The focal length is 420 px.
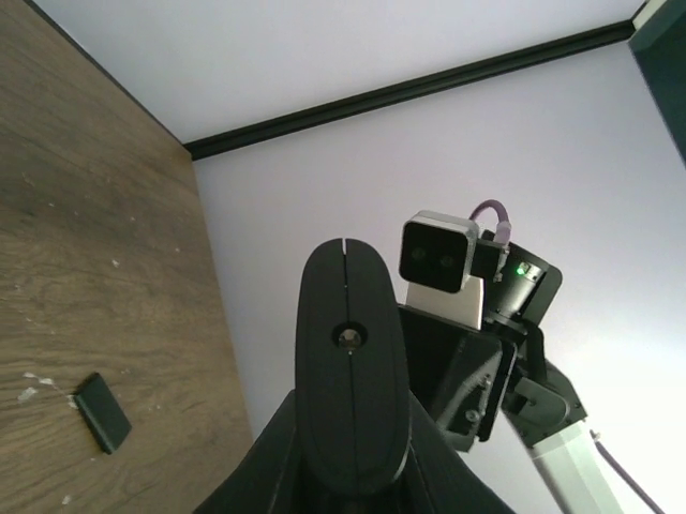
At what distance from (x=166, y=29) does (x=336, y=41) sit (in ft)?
0.85

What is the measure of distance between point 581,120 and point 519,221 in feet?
0.82

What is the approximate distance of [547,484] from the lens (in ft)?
1.20

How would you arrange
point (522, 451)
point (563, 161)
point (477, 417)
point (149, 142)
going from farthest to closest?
point (563, 161), point (522, 451), point (149, 142), point (477, 417)

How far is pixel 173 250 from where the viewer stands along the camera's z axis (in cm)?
61.9

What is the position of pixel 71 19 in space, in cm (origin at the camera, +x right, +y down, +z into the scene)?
(-33.7, -29.4, 50.7)

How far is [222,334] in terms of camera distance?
72.1 centimetres

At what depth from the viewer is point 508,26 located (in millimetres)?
761

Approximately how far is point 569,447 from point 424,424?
35.1 cm

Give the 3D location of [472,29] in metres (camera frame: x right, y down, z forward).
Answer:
(0.223, -0.414, 0.744)

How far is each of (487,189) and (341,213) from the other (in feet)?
0.96

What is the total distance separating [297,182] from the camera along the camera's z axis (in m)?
0.85

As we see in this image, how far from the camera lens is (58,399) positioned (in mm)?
328

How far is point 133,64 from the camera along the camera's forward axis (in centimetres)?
60.5

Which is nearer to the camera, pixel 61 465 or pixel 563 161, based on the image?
pixel 61 465

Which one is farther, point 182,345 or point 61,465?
point 182,345

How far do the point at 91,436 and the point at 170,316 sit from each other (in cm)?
21.6

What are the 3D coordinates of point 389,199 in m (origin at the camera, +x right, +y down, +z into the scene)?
(0.084, -0.122, 0.838)

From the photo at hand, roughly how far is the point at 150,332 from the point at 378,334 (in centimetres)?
49.4

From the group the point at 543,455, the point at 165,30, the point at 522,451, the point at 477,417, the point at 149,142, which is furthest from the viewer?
the point at 522,451

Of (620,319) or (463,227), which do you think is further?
(620,319)

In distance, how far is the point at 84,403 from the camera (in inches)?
13.72

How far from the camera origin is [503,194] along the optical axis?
82.8 cm
